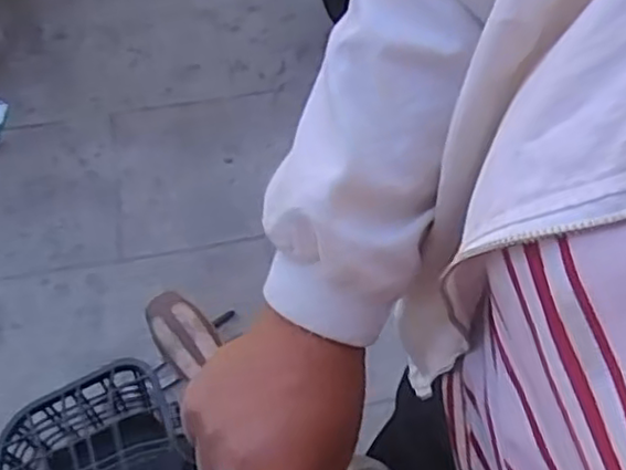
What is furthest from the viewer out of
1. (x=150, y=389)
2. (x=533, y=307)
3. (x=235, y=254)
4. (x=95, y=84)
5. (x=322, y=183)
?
(x=95, y=84)

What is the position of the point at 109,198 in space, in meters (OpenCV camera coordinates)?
(-0.446, -0.079, 1.617)

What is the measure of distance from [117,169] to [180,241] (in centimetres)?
24.3

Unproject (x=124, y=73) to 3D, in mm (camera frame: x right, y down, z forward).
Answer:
(-467, -398, 1830)

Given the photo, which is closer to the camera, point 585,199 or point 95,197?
point 585,199

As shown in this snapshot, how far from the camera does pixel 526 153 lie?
0.238 m

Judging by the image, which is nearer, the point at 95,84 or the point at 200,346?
the point at 200,346

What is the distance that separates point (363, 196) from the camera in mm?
322

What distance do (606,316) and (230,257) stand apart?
52.97 inches

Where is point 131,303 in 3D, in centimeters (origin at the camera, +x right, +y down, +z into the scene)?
(-36.5, 13.8, 147.6)

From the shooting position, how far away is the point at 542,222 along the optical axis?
0.754 ft

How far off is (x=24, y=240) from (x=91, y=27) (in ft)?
2.122

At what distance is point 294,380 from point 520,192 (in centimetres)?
15.5

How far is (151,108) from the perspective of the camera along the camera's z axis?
69.59 inches

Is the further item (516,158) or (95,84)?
(95,84)

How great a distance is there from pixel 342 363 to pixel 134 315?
116.9 cm

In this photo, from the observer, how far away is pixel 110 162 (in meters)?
1.668

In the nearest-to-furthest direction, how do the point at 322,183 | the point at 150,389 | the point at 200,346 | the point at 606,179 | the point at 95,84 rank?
the point at 606,179 < the point at 322,183 < the point at 200,346 < the point at 150,389 < the point at 95,84

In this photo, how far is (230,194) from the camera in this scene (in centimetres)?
160.8

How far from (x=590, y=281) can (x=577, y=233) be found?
1.5 cm

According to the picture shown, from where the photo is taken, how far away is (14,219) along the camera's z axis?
1.604 metres

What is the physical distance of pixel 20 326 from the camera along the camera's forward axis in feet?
4.792

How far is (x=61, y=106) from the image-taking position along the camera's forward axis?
176.6 centimetres
